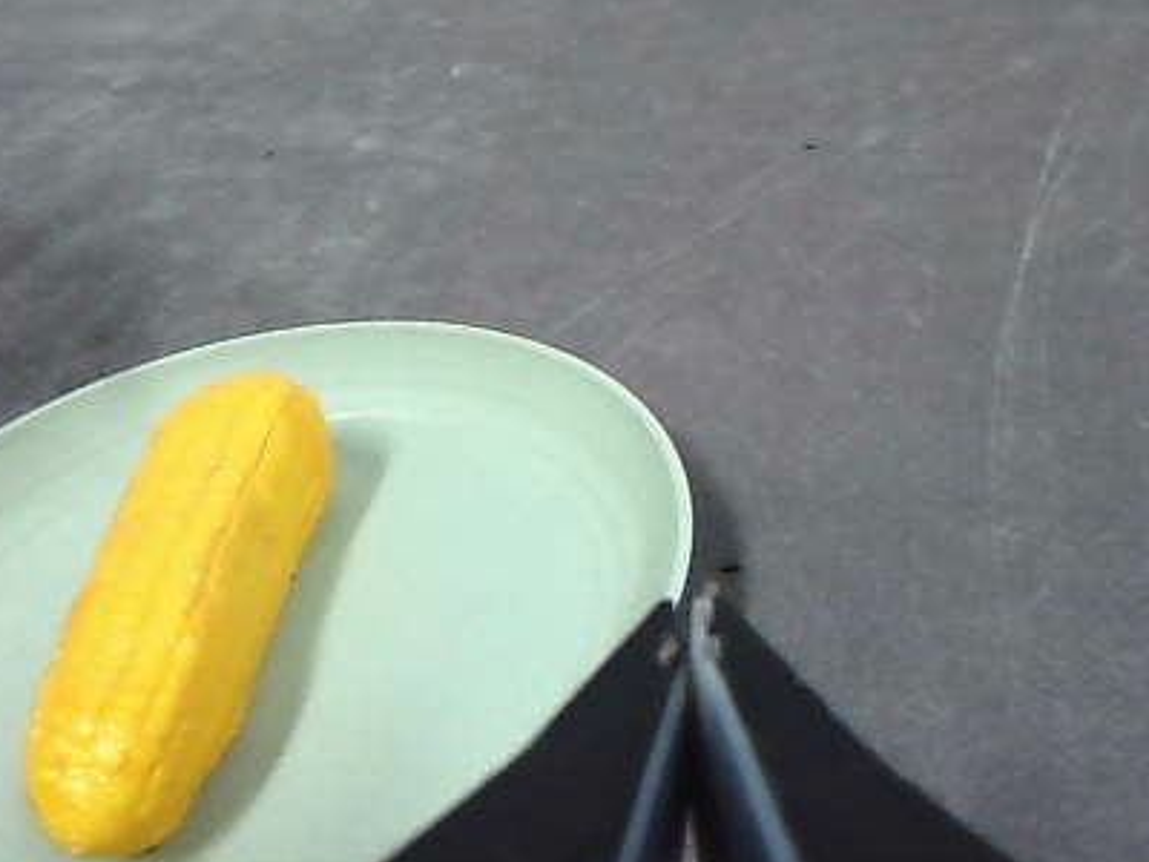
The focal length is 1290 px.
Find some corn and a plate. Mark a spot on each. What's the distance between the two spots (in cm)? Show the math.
Corn: at (142, 699), depth ≈ 24.7 cm
Plate: at (506, 527), depth ≈ 32.6 cm
Offset across the image ≈ 6.2 cm
Depth offset = 32.6 − 24.7 = 7.9 cm
Total distance = √(offset across the image² + depth offset²) = √(6.2² + 7.9²) = 10.0 cm
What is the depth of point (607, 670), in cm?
11.1
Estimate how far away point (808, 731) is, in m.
0.10
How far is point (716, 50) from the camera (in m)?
0.61
